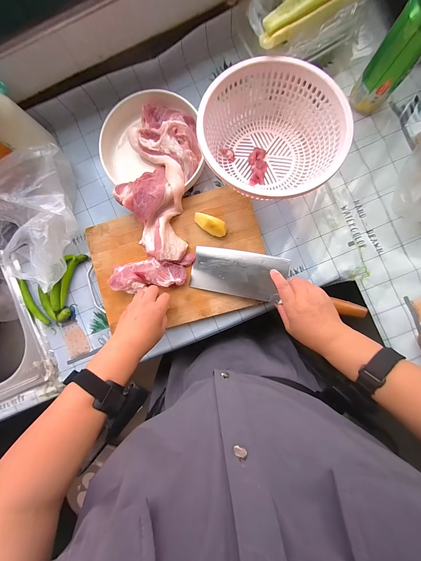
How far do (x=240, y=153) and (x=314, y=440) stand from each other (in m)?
0.461

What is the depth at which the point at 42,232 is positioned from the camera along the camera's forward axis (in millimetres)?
426

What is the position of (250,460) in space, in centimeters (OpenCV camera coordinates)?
(3.1, 13.6, 17.7)

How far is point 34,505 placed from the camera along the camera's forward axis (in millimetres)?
228

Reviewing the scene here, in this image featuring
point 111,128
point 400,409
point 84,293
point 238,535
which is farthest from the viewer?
point 84,293

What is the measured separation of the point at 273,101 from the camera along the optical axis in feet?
1.433

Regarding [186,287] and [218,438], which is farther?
[186,287]

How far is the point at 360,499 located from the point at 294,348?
36.3cm

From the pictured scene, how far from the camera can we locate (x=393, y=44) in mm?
343

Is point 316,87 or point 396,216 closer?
point 316,87

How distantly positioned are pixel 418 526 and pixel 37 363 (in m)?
0.603

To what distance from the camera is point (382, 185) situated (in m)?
0.447

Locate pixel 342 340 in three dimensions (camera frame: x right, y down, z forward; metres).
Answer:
(0.183, 0.083, 0.322)

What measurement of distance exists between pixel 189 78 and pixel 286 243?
38.8 cm

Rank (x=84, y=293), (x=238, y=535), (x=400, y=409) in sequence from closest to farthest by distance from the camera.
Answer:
(x=238, y=535) → (x=400, y=409) → (x=84, y=293)

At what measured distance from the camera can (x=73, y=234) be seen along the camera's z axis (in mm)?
470

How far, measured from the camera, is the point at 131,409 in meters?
0.344

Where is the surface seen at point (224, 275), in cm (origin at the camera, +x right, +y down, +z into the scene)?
(2.6, -0.9, 44.6)

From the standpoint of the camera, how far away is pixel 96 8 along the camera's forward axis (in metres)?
0.355

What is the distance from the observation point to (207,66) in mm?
473

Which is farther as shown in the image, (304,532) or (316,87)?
(316,87)

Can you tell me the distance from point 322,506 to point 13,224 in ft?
1.966

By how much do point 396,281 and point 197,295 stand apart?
37.7 centimetres
